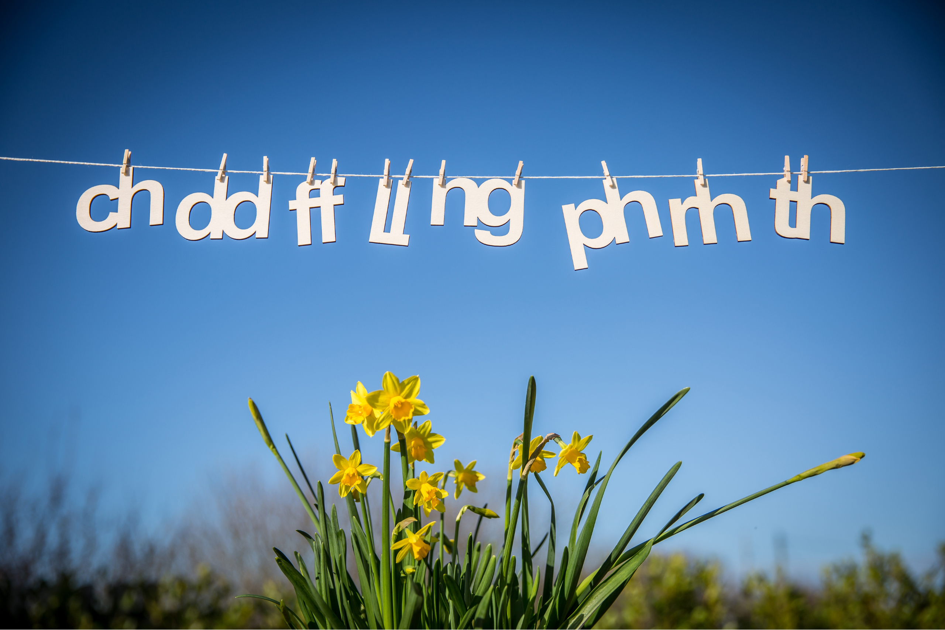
Please report the distance between the lens and the green flower stem @ column 281, row 462. Answer in cm. Reply in plain English.
Answer:
In camera coordinates, the green flower stem @ column 281, row 462 has a depth of 56.4 cm.
Please report the distance between the lens and the green leaf @ column 597, row 499. Answer in cm. Reply in plain English.
Answer:
In camera coordinates, the green leaf @ column 597, row 499 has a depth of 53.3 cm.
Please report the distance between the lens and the unopened daffodil bud @ column 830, row 465. Answer in cm. Reply in plain English.
Answer:
In camera coordinates, the unopened daffodil bud @ column 830, row 465 has a depth of 47.1 cm.
